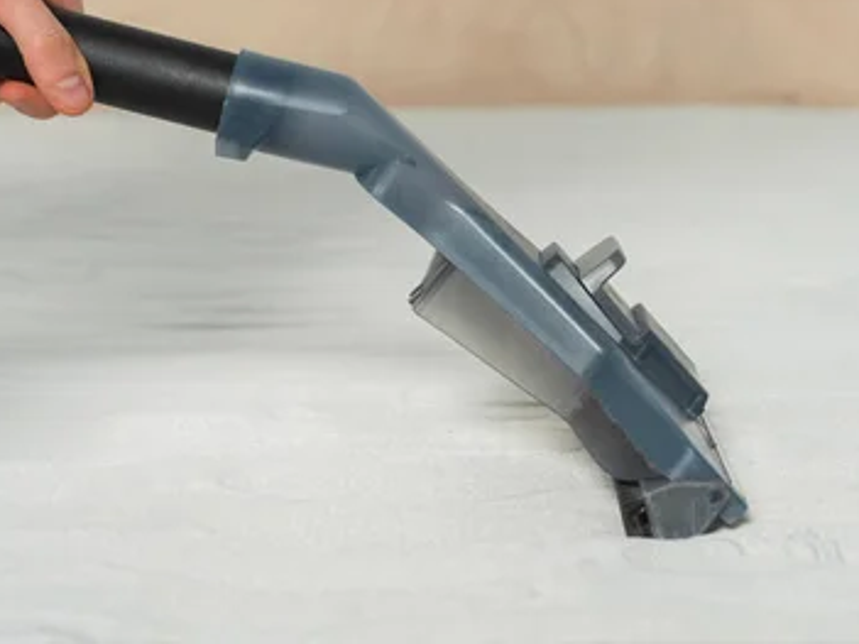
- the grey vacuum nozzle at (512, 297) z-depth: 42 inches
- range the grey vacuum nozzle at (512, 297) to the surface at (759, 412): 6 inches
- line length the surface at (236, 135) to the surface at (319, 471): 6 inches
